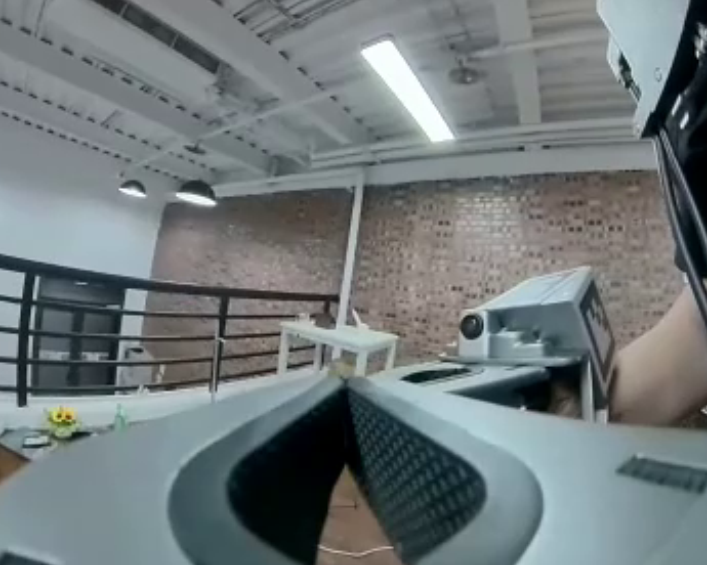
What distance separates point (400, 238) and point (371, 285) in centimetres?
87.5

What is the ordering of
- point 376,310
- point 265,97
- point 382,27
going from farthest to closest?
point 376,310 > point 265,97 > point 382,27

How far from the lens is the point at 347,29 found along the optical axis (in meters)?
2.506

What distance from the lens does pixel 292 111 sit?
3932 millimetres

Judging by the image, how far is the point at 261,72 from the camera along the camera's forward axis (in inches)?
108.90

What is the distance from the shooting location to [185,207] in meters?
6.493

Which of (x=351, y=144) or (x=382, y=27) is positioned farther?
(x=351, y=144)

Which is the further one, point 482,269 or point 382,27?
point 482,269

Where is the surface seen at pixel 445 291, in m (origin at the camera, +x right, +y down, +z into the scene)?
(1.328, 0.153, 4.421)

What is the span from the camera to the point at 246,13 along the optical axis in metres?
2.290

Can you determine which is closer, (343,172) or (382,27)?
(382,27)

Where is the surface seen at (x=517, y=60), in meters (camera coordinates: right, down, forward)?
(1.529, -1.958, 2.160)

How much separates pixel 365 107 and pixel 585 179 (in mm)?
3253

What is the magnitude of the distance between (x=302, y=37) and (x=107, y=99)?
2869 millimetres

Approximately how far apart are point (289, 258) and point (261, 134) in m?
2.271

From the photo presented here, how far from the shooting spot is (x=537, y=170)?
12.281 ft

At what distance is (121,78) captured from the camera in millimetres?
3058

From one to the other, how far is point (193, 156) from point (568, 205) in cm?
668.8

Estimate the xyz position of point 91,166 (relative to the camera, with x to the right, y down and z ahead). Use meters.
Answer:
(-5.364, -2.122, 4.841)

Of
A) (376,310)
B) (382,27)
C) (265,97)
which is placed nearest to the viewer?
(382,27)

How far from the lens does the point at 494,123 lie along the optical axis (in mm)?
3790

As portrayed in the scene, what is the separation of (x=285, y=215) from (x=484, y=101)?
154.34 inches

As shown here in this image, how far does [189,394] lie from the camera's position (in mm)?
2610
